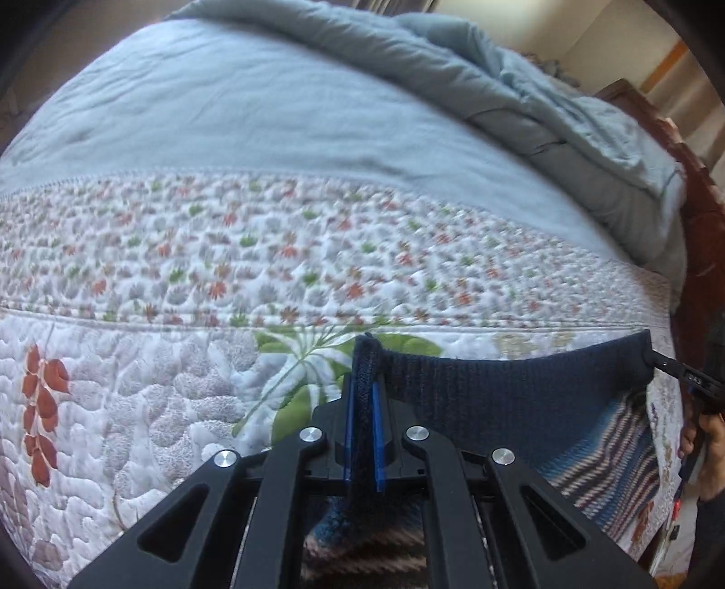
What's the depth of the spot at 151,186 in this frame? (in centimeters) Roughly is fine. About 18 centimeters.
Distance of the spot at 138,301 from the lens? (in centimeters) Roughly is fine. About 14 centimeters.
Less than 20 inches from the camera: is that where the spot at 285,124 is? Yes.
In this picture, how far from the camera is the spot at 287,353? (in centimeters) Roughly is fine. About 17 centimeters.
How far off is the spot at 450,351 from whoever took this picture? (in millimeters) About 208 millimeters.
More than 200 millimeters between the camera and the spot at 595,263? Yes.
